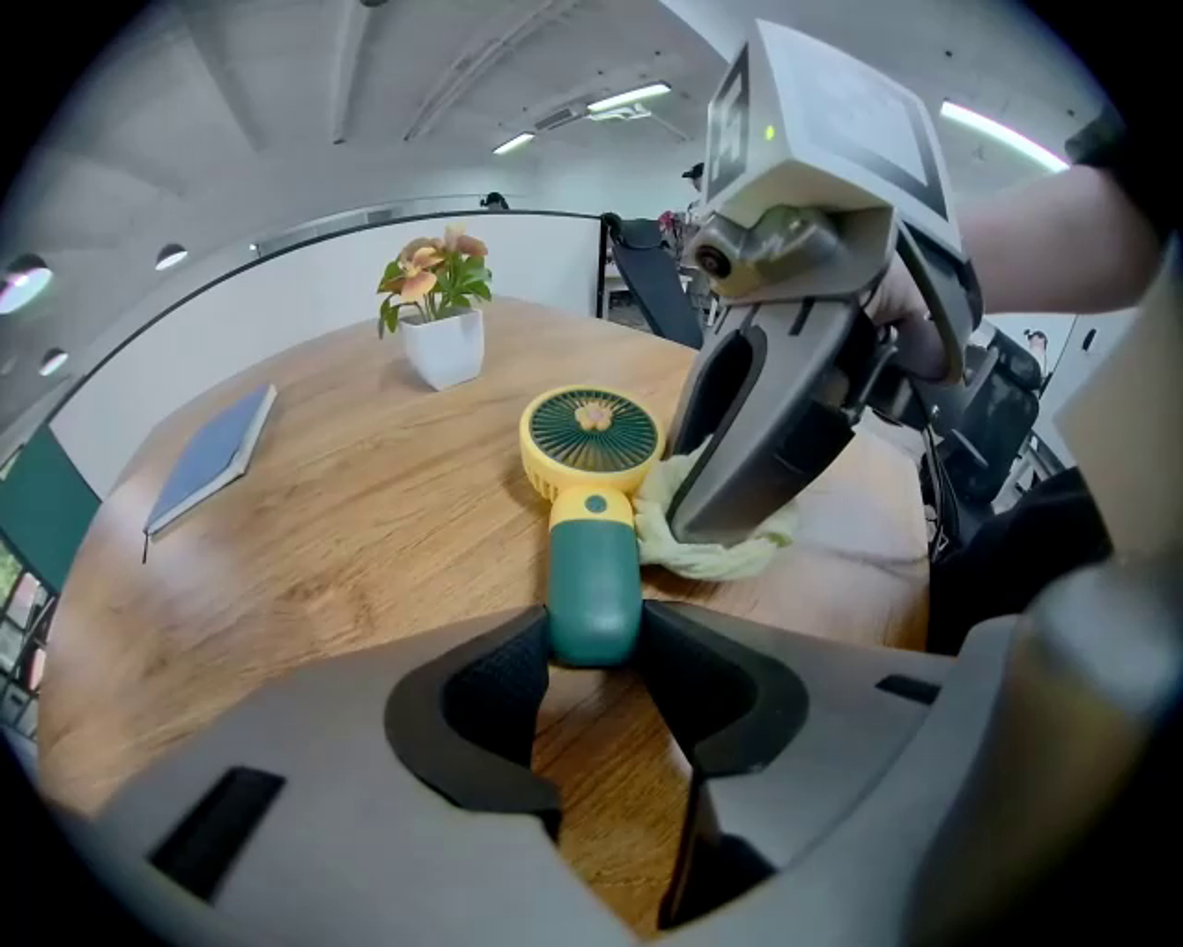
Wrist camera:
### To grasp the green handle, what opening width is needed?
1.3 in

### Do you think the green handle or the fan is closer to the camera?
the green handle

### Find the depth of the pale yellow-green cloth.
4.0 in

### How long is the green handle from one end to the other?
2.1 in

